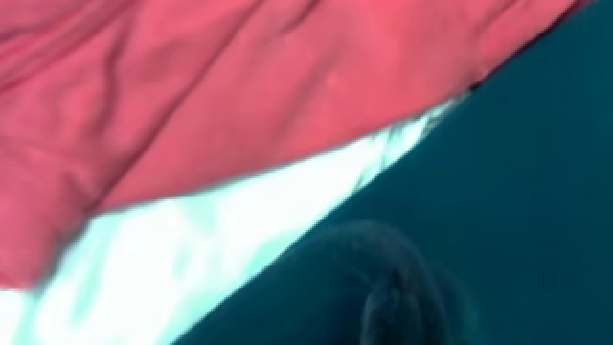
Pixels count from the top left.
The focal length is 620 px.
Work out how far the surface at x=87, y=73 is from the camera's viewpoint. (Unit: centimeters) about 17.2 centimeters
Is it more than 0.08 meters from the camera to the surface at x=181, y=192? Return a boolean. true
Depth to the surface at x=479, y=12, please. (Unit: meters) about 0.197 meters
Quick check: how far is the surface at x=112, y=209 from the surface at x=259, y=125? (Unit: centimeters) about 4.6 centimeters
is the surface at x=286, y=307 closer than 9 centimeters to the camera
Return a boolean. false
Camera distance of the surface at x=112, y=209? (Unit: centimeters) about 18.2 centimeters
